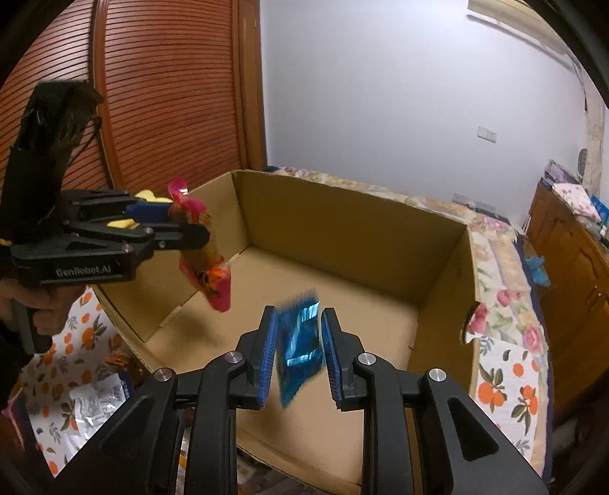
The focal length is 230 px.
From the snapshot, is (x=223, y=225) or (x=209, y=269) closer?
(x=209, y=269)

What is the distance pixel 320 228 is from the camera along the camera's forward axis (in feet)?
0.921

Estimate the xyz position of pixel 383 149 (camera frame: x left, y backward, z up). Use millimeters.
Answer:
(-673, -1656, 826)

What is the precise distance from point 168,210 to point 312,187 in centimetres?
15.5

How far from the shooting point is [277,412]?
6.76 inches

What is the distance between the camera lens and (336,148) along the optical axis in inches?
72.35

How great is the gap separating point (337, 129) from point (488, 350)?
191.0 centimetres

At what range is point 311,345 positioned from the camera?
106 mm

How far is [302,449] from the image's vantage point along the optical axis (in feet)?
0.474

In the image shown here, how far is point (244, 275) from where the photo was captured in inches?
12.33

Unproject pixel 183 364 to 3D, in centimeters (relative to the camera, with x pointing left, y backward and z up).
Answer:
(12.2, -20.6, -11.9)

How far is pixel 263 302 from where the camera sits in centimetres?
27.6

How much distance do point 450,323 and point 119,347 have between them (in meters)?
0.351

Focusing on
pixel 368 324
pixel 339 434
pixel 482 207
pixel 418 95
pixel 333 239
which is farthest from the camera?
pixel 482 207

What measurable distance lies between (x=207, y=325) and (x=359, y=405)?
0.747ft

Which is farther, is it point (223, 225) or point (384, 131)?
point (384, 131)

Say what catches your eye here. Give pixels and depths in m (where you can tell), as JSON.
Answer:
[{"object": "shiny blue packet", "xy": [298, 342], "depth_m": 0.106}, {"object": "orange-print sheet", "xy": [506, 384]}]

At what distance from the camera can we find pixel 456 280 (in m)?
0.167
